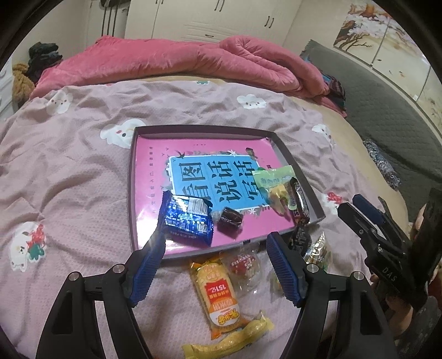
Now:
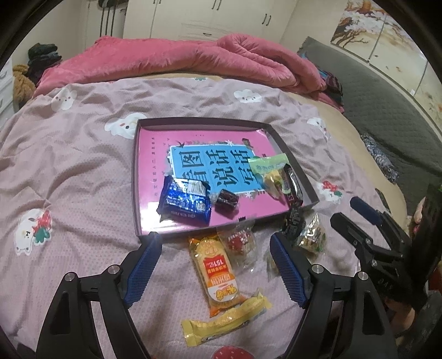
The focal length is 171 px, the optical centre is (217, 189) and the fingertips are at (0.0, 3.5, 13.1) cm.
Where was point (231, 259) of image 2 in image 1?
[233, 282]
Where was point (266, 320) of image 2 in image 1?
[268, 341]
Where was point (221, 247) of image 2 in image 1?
[224, 271]
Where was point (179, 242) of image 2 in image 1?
[179, 266]
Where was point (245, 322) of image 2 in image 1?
[247, 345]
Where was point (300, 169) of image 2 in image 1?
[306, 182]
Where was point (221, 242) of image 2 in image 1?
[223, 267]
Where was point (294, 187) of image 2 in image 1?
[300, 203]
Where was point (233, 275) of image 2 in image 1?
[235, 299]
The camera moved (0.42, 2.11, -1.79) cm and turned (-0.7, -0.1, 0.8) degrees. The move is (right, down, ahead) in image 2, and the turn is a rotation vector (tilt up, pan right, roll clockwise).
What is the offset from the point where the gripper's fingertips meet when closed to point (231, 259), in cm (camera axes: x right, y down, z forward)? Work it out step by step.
Match in image 1: (233, 282)
Lens distortion: too large to triangulate
Estimated depth ≈ 19.7 cm
Right of the camera ≈ 1.7 cm
Down from the camera ≈ 8.6 cm
From the fingertips = (right, down, depth) - fingertips = (1.7, 8.6, 19.7) - (0.0, 3.5, 13.1) = (1.7, 5.1, 6.6) cm
Is that point where the fingertips would close? no
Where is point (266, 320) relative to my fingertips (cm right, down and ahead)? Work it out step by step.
Match in image 1: (268, 341)
Lens distortion: too large to triangulate
Estimated depth ≈ 16.3 cm
Right of the camera ≈ 6.3 cm
Down from the camera ≈ 16.7 cm
From the fingertips = (right, down, depth) - fingertips = (6.3, 16.7, 16.3) - (0.0, 3.5, 13.1) = (6.3, 13.2, 3.2) cm
Is that point where the fingertips would close? no
